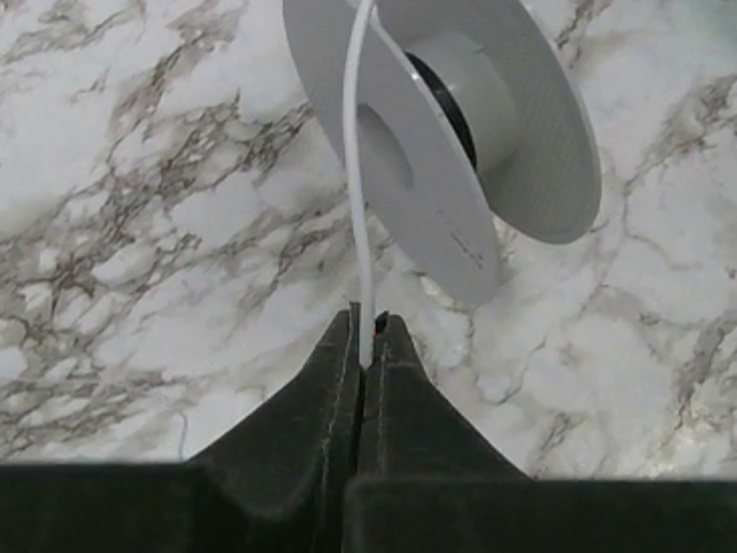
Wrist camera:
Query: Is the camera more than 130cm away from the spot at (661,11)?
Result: no
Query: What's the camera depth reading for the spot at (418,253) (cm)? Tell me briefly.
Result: Estimated at 49cm.
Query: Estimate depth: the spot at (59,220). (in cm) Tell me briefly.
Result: About 51cm.
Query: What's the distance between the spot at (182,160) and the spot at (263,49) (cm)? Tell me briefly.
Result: Looks like 10cm.
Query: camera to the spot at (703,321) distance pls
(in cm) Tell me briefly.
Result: Close to 52cm.
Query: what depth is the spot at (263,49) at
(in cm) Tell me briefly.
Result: Roughly 55cm.
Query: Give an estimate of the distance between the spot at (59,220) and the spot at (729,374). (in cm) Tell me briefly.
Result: Roughly 45cm.
